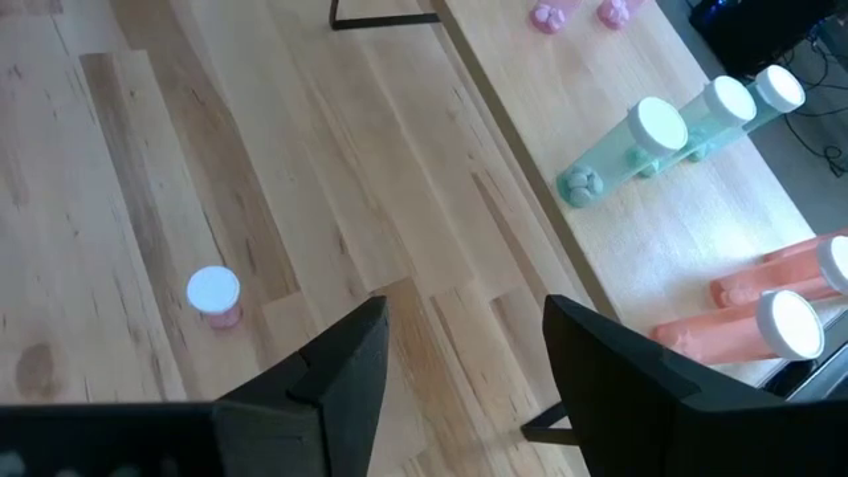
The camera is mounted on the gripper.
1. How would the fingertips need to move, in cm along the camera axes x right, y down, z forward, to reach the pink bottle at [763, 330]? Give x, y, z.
(11.4, 1.6, 5.1)
